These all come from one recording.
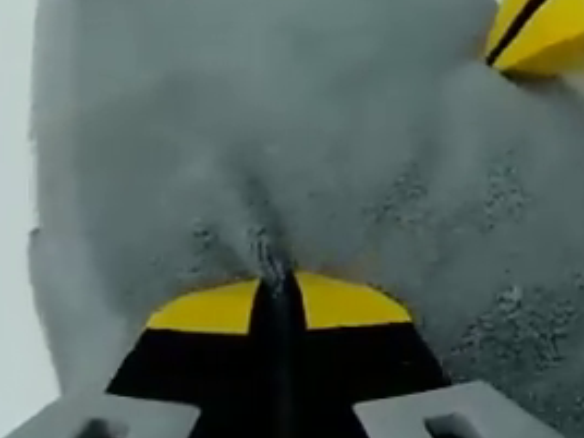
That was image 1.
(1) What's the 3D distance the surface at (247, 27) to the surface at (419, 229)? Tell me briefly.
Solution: ~99 millimetres
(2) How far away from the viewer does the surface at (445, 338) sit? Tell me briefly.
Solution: 116 millimetres or so.
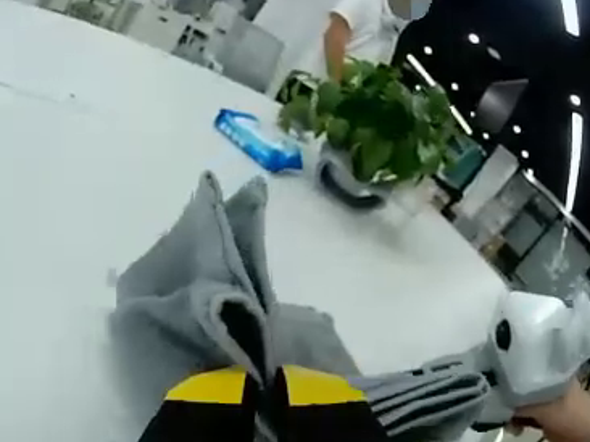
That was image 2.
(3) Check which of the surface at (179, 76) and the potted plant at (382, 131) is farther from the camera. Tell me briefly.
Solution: The surface at (179, 76) is farther.
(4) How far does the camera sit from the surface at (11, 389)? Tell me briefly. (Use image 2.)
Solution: 114 millimetres, roughly.
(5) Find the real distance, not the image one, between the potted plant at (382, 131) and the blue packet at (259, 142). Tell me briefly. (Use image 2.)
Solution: roughly 230 millimetres
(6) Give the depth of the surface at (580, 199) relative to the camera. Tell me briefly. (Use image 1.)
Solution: Approximately 123 millimetres.
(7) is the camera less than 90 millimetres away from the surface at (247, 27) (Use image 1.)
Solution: no
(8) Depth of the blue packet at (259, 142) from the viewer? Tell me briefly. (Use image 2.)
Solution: Close to 590 millimetres.
